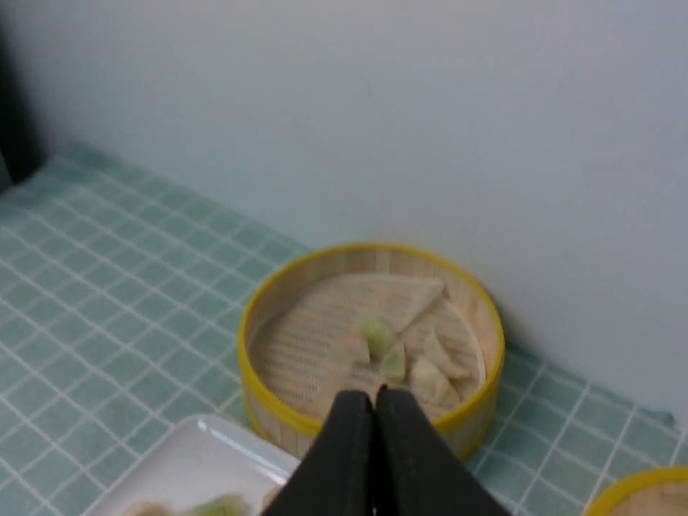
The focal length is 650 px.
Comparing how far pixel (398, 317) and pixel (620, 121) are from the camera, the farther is pixel (398, 317).
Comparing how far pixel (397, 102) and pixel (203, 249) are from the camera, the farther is pixel (203, 249).
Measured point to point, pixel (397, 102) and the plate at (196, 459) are 15.4 inches apart.
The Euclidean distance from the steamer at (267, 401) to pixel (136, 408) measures 6.4 inches.
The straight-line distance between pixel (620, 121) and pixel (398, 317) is 11.8 inches.
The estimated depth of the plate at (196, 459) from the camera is 23.4 inches.
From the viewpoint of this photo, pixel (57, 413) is 25.5 inches away.
